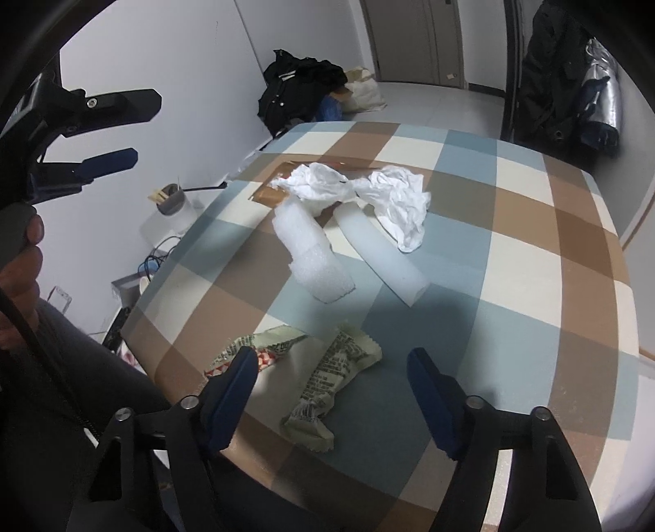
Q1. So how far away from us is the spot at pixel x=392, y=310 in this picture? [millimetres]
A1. Its depth is about 147 millimetres.

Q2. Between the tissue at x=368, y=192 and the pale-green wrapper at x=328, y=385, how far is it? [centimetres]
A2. About 12.2 centimetres.

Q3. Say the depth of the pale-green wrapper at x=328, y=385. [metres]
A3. Roughly 0.126 metres from the viewpoint.

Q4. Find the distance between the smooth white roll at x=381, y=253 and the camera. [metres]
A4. Maybe 0.162 metres.

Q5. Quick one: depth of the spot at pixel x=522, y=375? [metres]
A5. It's roughly 0.105 metres from the lens.

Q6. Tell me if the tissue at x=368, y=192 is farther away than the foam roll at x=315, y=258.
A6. yep

